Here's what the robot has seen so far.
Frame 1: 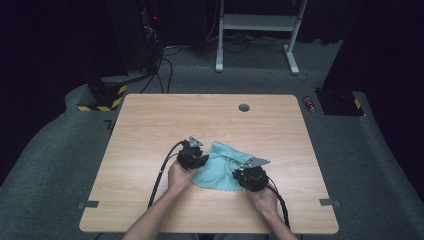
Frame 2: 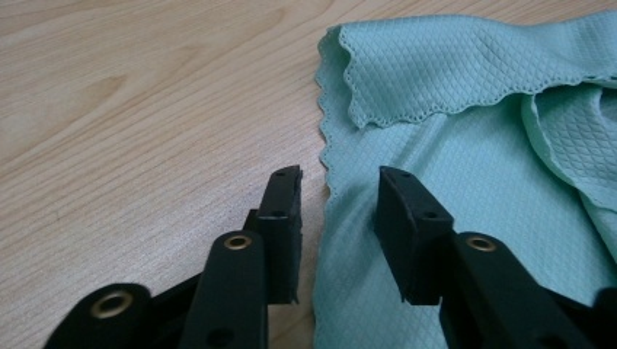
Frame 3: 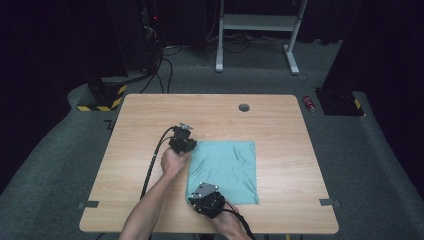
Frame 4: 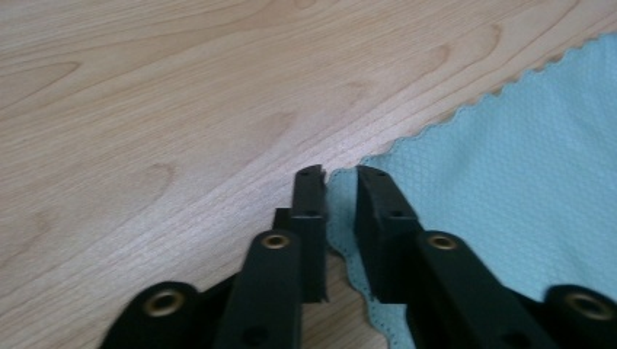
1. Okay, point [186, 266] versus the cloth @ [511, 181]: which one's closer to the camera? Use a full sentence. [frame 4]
When point [186, 266] and the cloth @ [511, 181] are compared by distance to the camera, the closer is point [186, 266].
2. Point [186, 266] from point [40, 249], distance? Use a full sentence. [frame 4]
The segment joining point [186, 266] and point [40, 249] has a length of 4.8 cm.
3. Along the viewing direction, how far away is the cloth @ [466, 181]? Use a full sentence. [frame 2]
Relative to the camera, the cloth @ [466, 181] sits at a depth of 12.2 cm.
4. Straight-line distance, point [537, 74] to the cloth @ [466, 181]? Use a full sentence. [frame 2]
The direct distance between point [537, 74] and the cloth @ [466, 181] works out to 4.8 cm.
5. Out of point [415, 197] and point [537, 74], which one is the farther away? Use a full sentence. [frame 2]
Between point [537, 74] and point [415, 197], the one that lies farther from the camera is point [537, 74].
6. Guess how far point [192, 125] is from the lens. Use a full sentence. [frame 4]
The depth of point [192, 125] is 12.3 cm.
